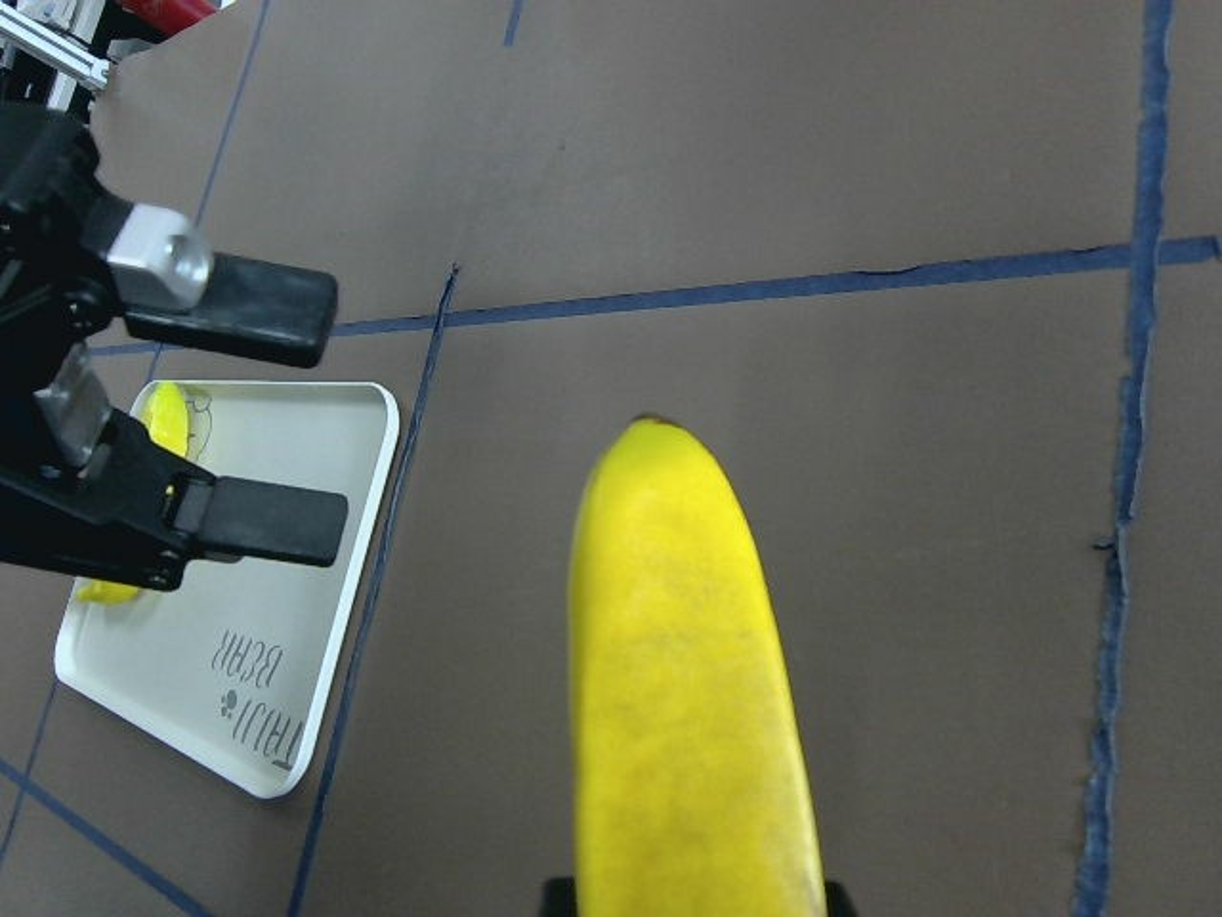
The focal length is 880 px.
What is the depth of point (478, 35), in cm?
64.9
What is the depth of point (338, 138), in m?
0.735
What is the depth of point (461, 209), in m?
0.603
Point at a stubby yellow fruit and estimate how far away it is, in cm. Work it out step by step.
Pixel: (694, 793)
Endpoints: (572, 672), (784, 666)
Apparent size = sqrt((784 - 572)^2 + (672 - 666)^2) = 212 px
True size: about 3.1 cm
Depth = focal length * true size / apparent size = 880 * 3.1 / 212 = 12.9 cm
